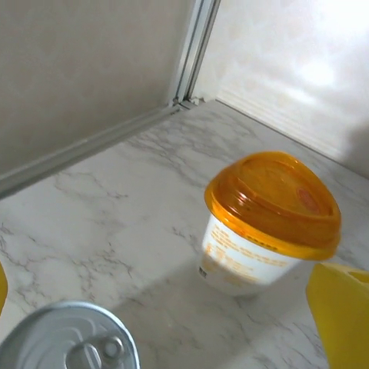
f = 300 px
The gap from the gripper tips to the silver pull-tab lid seen at (66,342) is around 9.9 centimetres.
